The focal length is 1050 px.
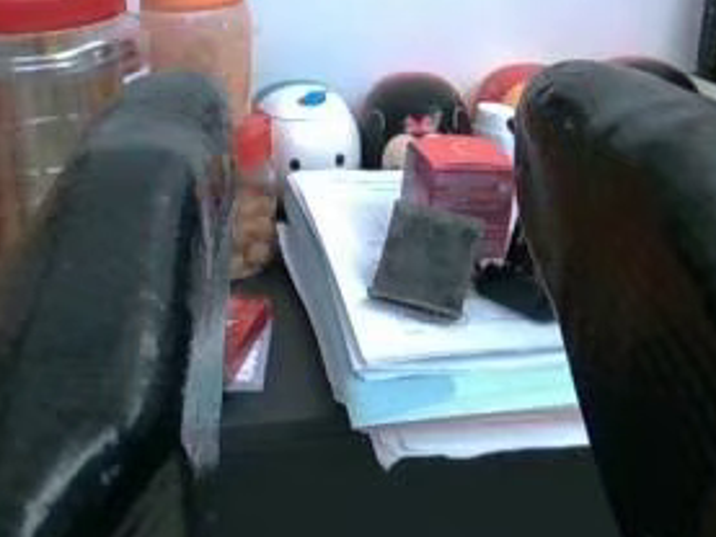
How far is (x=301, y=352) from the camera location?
73.4 cm

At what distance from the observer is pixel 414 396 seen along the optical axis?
62.5cm

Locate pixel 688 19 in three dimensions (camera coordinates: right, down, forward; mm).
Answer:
(307, -235, 1002)

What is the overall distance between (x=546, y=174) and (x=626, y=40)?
0.964m

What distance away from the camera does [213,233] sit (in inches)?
2.91

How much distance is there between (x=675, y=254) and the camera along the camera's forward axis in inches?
2.69

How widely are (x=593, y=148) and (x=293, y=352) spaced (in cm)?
66.0

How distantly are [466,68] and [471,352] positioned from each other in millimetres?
430

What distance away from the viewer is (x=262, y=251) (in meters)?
0.826

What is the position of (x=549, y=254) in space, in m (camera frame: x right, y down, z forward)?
(0.016, -0.001, 0.094)

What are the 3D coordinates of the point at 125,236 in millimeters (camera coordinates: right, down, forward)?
(-15, -2, 64)

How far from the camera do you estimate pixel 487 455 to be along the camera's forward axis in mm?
637

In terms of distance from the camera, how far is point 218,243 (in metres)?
0.078

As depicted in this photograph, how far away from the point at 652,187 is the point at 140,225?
0.111 feet

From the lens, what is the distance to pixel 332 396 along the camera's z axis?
2.258 ft

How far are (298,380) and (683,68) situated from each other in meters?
0.543

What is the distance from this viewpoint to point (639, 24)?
39.29 inches

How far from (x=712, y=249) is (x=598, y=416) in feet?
0.077
